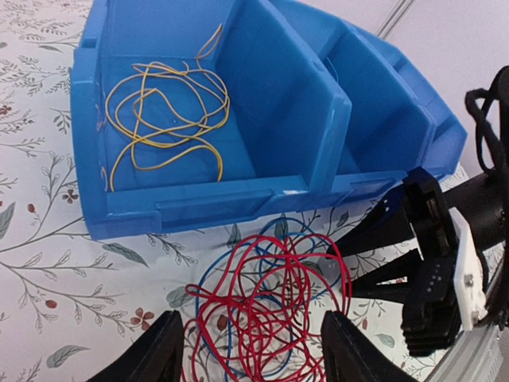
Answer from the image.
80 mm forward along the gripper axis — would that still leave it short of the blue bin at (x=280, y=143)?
Yes

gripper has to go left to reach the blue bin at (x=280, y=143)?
No

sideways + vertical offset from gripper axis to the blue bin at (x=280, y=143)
Right: 21 mm, up: 29 mm

